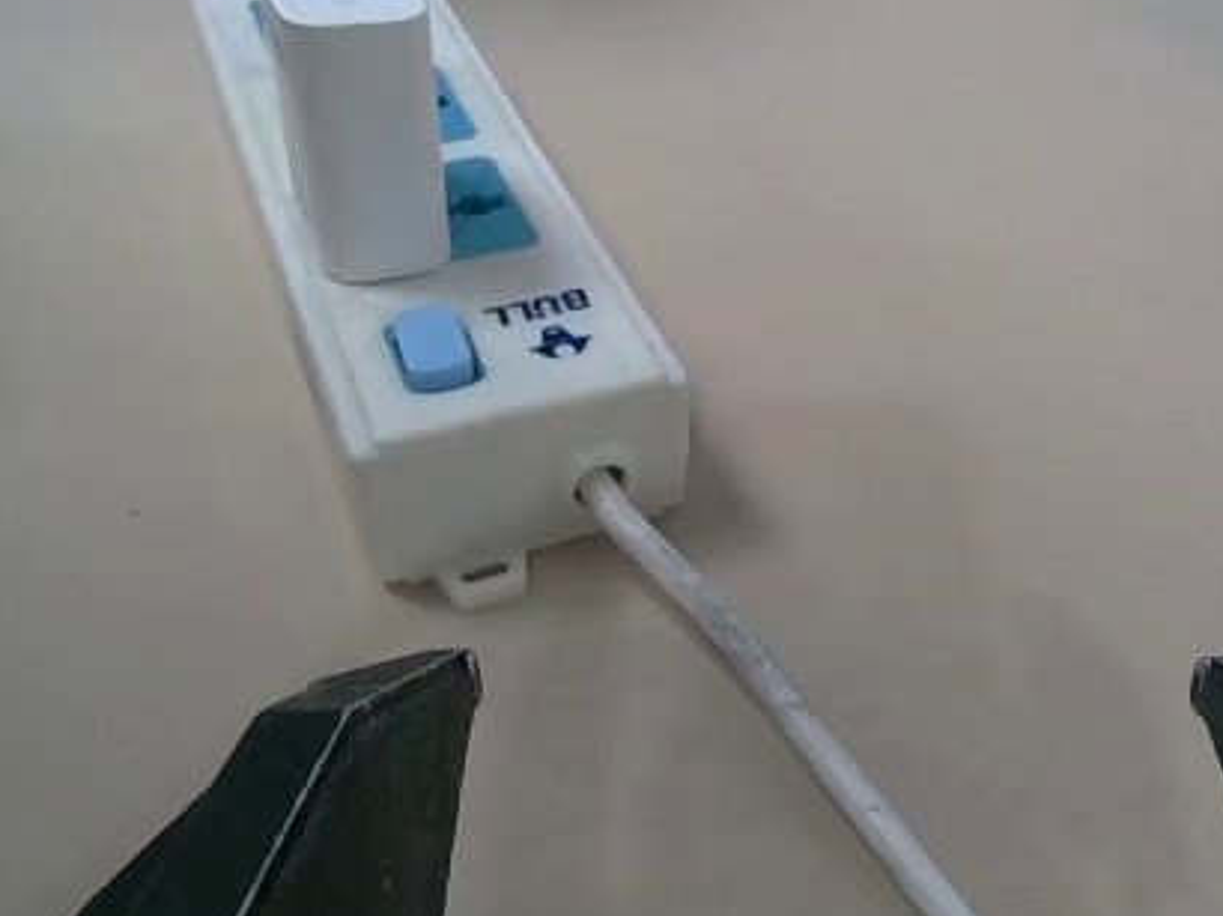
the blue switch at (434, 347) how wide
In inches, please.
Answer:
approx. 0.4 inches
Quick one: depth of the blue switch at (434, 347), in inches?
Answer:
approx. 6.5 inches
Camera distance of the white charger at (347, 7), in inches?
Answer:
approx. 6.2 inches
